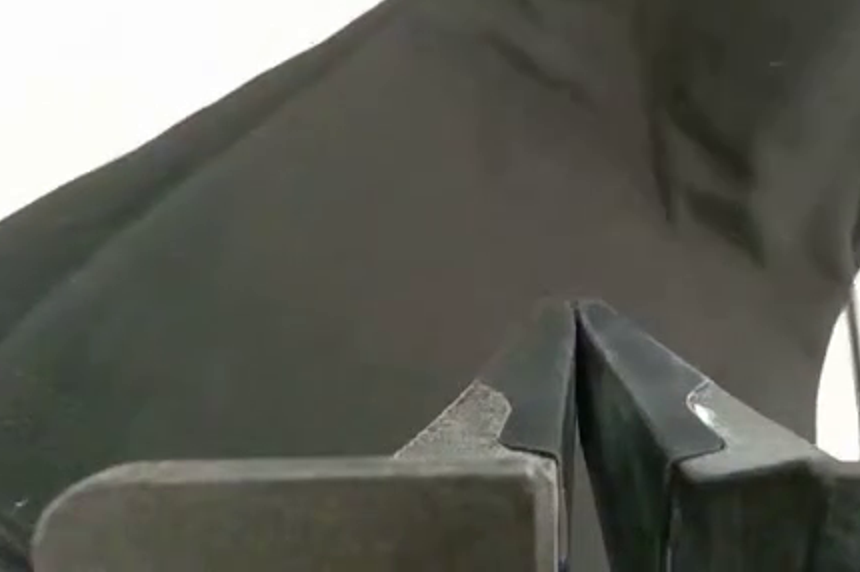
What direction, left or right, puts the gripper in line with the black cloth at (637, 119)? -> Right.
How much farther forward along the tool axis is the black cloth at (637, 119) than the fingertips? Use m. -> 0.185 meters.
